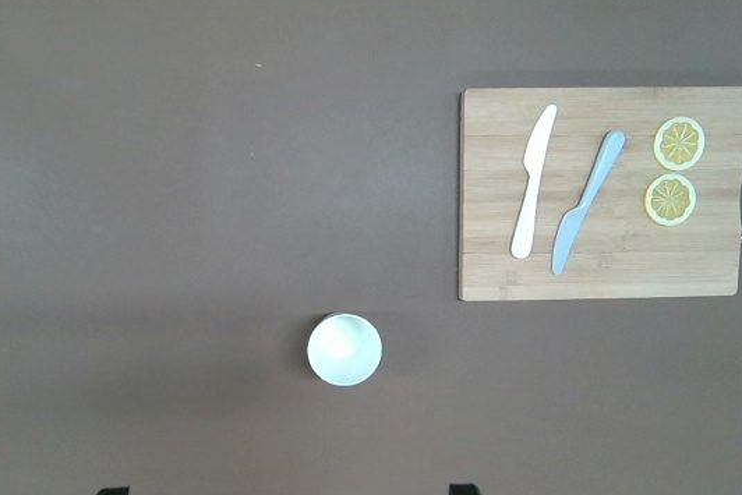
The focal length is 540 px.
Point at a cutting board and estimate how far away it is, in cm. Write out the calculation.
Position in the image: (624, 257)
Edge pixels: (460, 194), (739, 192)
Size in pixels = √((739 - 460)² + (194 - 192)²) = 279 px
Actual size ≈ 33.3 cm
Depth = focal length × actual size / size in pixels = 540 × 33.3 / 279 = 64.5 cm
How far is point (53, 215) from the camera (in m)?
0.616
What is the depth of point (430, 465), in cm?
66.5
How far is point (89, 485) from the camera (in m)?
0.654
